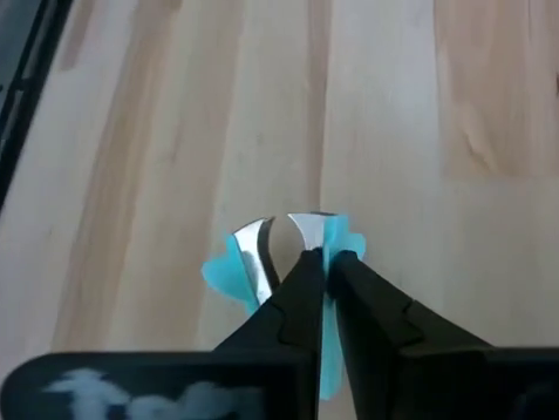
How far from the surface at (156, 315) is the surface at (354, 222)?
Looks like 8.9 centimeters.
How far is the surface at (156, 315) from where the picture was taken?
Approximately 15.8 centimeters.
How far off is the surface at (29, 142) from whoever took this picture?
It's 23.4 centimeters away.
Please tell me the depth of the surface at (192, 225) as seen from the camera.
It's 16.5 centimeters away.
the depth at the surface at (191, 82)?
The camera is 19.5 centimeters from the surface at (191, 82).
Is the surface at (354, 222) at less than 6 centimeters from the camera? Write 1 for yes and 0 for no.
0
